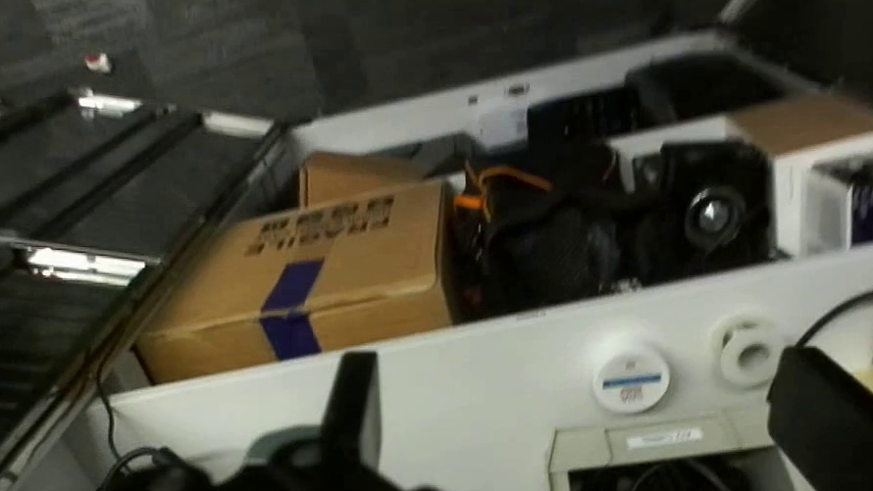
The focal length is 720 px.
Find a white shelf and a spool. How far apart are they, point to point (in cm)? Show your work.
White shelf: pixel (471, 414), depth: about 66.1 cm
Spool: pixel (734, 350), depth: about 61.9 cm
Offset in the image plane: about 23.5 cm
Depth offset = 66.1 - 61.9 = 4.2 cm
Total distance = sqrt(offset in the image plane^2 + depth offset^2) = sqrt(23.5^2 + 4.2^2) = 23.9 cm
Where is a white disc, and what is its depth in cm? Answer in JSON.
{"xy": [632, 377], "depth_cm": 62.9}
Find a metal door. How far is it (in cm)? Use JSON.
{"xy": [78, 262], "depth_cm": 82.1}
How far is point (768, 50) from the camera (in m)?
1.107
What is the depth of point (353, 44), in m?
1.511
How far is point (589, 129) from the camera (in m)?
1.146
